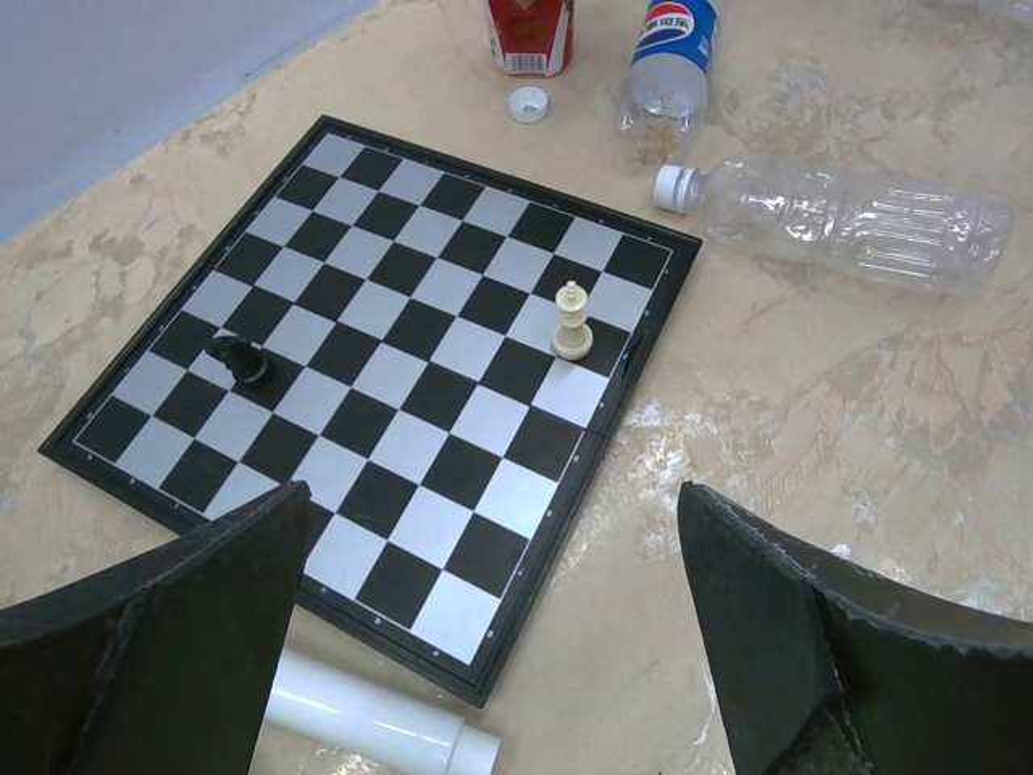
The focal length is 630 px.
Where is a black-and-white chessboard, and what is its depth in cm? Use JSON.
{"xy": [393, 270], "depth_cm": 42.7}
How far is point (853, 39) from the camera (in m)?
0.53
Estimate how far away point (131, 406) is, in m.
0.40
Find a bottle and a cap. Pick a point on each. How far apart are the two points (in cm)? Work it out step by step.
Bottle: at (933, 238), depth ≈ 37.7 cm
Cap: at (672, 178), depth ≈ 43.8 cm
Difference across the image ≈ 15.5 cm
Depth difference = 43.8 − 37.7 = 6.1 cm
Total distance = √(difference across the image² + depth difference²) = √(15.5² + 6.1²) = 16.7 cm
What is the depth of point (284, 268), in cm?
43.4
